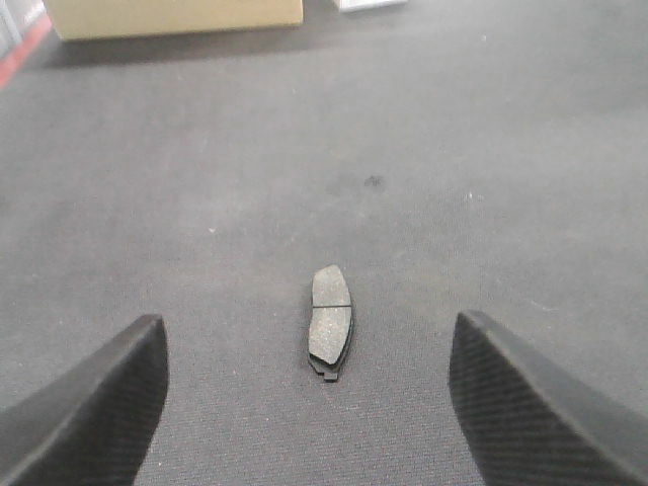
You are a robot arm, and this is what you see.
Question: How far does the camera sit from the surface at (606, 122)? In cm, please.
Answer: About 62.7 cm.

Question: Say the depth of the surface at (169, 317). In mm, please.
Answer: About 437 mm.

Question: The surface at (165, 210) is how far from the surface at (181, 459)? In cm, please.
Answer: About 27.9 cm.

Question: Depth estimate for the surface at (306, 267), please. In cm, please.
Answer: About 47.2 cm.

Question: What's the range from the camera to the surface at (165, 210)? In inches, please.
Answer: About 21.7 in.

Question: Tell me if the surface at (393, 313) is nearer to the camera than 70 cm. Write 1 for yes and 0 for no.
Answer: 1

